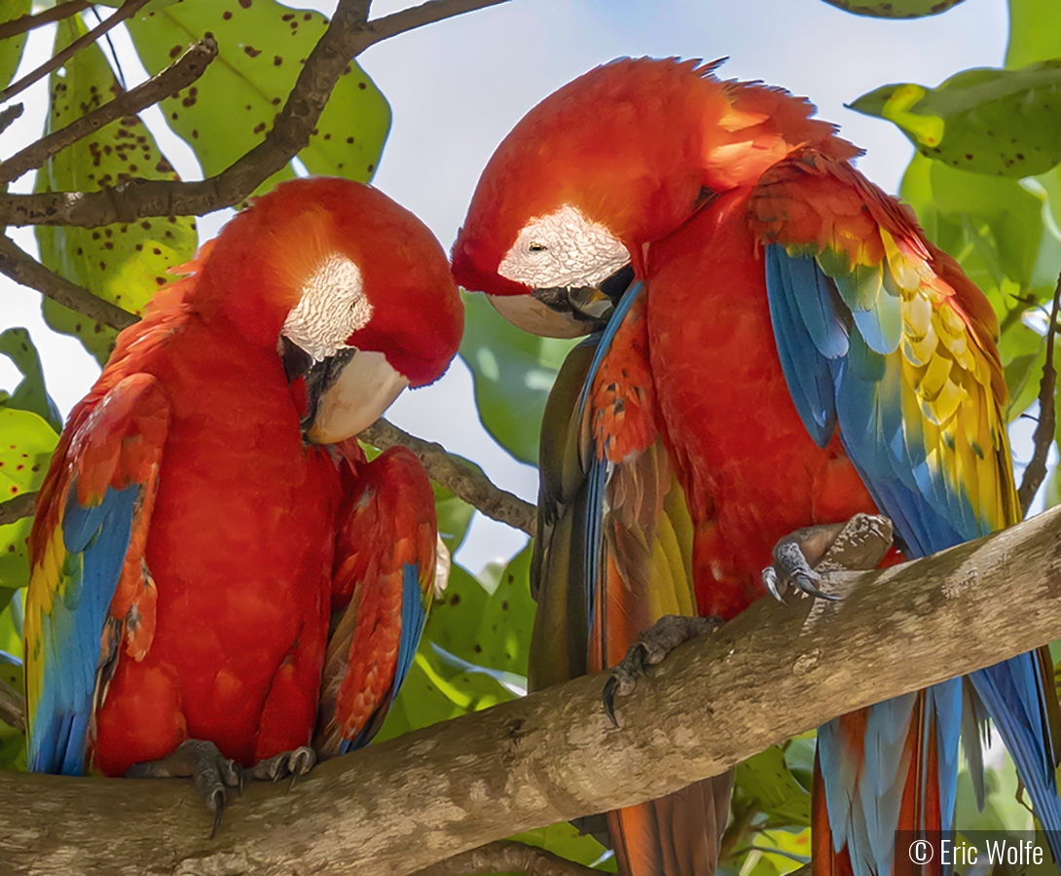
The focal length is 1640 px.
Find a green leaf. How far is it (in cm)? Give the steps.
Position in the image: (98, 168)
Edge pixels: (77, 16), (105, 359)
Size in the image = √((105 - 77)² + (359 - 16)²) = 344 px
Real size ≈ 21.1 cm
Depth = focal length · real size / size in the image = 1640 · 21.1 / 344 = 100.6 cm
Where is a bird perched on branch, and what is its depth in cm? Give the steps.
Position in the image: (243, 507)
Edge pixels: (142, 772), (360, 189)
Size in the image = √((360 - 142)² + (772 - 189)²) = 622 px
Real size ≈ 33.1 cm
Depth = focal length · real size / size in the image = 1640 · 33.1 / 622 = 87.3 cm
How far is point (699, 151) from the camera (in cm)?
85.5
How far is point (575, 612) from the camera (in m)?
0.863
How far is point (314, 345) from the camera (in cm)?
91.0
